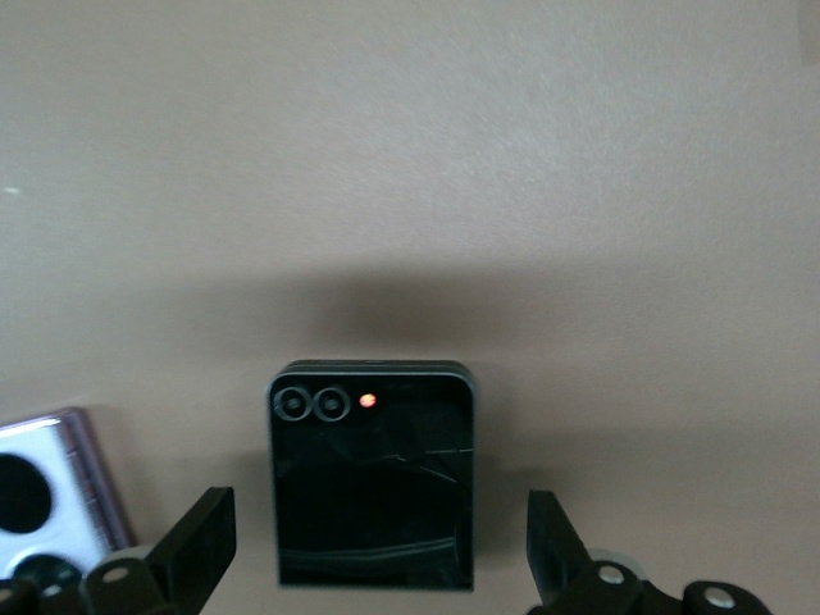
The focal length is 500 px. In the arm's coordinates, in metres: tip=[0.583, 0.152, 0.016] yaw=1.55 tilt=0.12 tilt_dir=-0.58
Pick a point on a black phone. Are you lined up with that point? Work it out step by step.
Black phone: at (374, 436)
Where the gripper would land: (386, 486)
Offset right in the picture ≈ -0.003 m
Offset up in the picture ≈ 0.019 m
Picture right, in the arm's axes = (cos(yaw), sin(yaw)) = (cos(1.55), sin(1.55)) = (0.021, 1.000)
Picture up, in the arm's axes = (-sin(yaw), cos(yaw)) = (-1.000, 0.021)
Move = offset right × picture right + offset up × picture up = -0.003 × (0.021, 1.000) + 0.019 × (-1.000, 0.021) = (-0.019, -0.003) m
New position = tip + move = (0.583, 0.152) + (-0.019, -0.003) = (0.564, 0.149) m
Distance to move = √((-0.019)² + (-0.003)²) = 0.019 m
Lined up (within 0.02 m)? 0.019 < 0.02, so yes
